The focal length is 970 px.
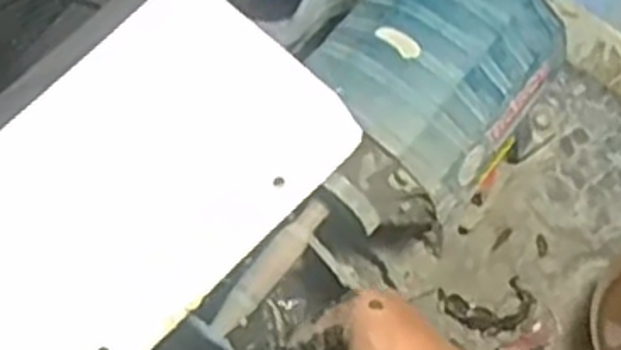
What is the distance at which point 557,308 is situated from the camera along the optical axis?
0.715m

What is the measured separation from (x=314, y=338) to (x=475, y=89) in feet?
0.577

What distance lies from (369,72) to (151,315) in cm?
23.7

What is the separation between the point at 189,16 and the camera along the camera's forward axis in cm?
42.7

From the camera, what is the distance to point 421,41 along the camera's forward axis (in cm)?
58.3

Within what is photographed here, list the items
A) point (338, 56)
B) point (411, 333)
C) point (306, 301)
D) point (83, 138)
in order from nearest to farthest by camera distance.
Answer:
point (83, 138) → point (411, 333) → point (338, 56) → point (306, 301)

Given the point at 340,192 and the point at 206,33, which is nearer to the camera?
the point at 206,33

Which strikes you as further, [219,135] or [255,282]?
[255,282]

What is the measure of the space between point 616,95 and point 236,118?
1.423 ft

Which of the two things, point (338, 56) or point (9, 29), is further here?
point (9, 29)

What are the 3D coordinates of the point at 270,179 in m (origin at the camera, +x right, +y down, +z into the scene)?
(-0.017, 0.002, 0.412)

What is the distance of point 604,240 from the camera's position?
0.730 metres

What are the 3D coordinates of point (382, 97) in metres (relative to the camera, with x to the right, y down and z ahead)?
(0.043, -0.046, 0.572)

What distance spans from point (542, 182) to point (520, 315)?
0.348 ft

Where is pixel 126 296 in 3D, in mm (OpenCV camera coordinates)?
(-76, 50, 403)

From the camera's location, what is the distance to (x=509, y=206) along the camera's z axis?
0.734 meters

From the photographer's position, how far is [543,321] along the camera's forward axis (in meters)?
0.704

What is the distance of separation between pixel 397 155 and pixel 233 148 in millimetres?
172

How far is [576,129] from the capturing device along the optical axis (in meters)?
0.750

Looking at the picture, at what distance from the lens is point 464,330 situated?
0.703m

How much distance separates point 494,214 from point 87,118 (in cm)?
39.3

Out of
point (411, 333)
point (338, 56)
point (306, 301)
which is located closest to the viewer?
point (411, 333)

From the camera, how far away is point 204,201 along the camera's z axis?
16.25 inches
